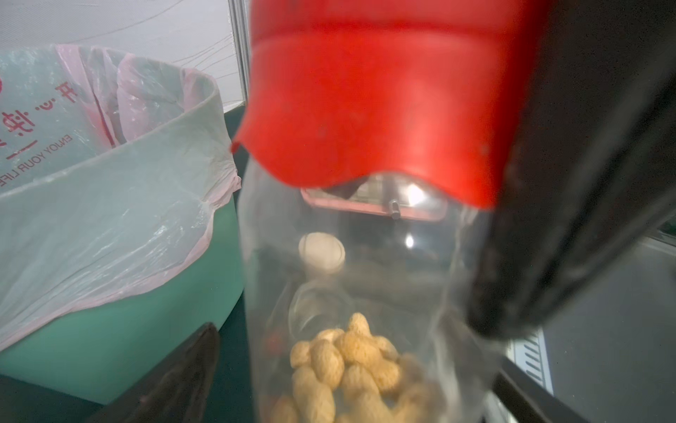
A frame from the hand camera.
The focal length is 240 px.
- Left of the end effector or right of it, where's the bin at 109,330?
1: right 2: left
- 2: left
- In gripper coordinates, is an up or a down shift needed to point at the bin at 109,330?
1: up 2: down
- 2: down
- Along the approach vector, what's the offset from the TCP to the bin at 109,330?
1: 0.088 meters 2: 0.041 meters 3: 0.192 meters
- 2: 0.041 meters
